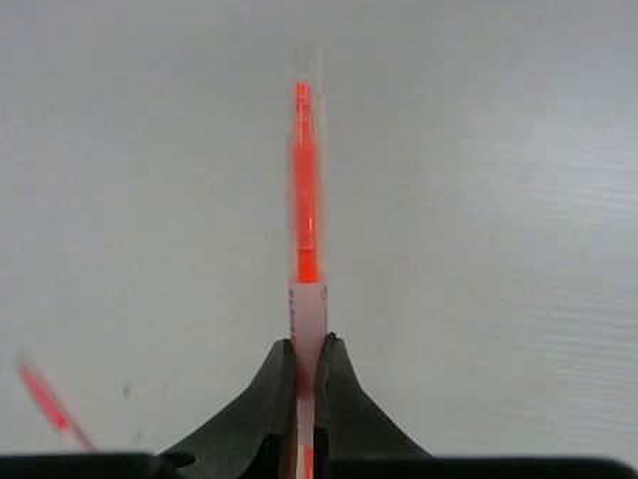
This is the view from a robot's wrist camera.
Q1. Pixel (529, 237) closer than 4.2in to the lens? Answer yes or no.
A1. No.

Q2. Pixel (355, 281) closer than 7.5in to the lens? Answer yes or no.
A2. No.

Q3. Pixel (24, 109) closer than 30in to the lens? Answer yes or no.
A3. Yes.

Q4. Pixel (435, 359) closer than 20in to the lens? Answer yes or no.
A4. Yes.

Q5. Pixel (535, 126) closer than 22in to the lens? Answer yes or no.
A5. Yes.

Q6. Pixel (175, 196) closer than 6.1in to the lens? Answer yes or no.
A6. No.

